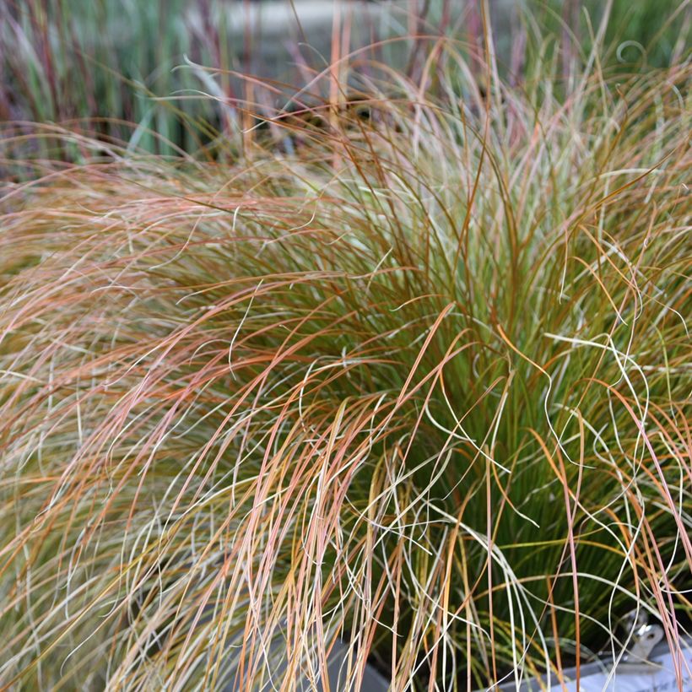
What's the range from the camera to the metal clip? That's 80.4 centimetres.
